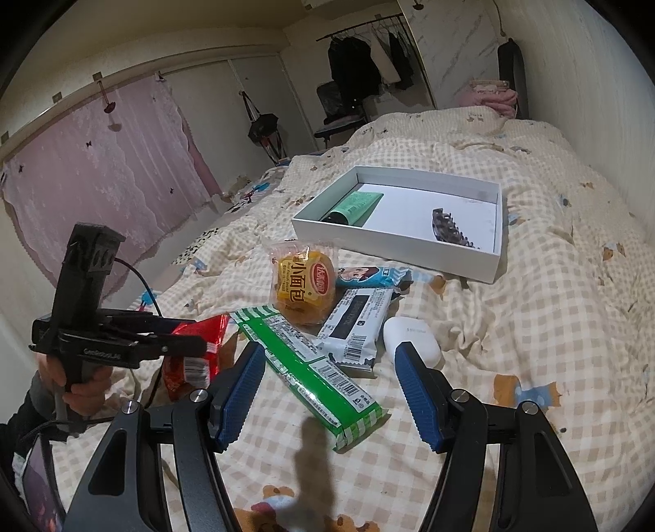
Query: Looking at this photo, what's the depth of the surface at [172, 209]?
a. 143 millimeters
b. 1412 millimeters
c. 658 millimeters
d. 307 millimeters
Result: b
Query: Would the surface at [538, 307] be more than 300 millimeters from the camera in this shot?
a. Yes
b. No
Result: b
Query: How far into the scene is the surface at [268, 469], counting from the camera?
a. 67 millimeters
b. 190 millimeters
c. 112 millimeters
Result: c
Query: How far back from the lens is the surface at [388, 321]?
a. 192 millimeters
b. 775 millimeters
c. 386 millimeters
d. 1555 millimeters
Result: a
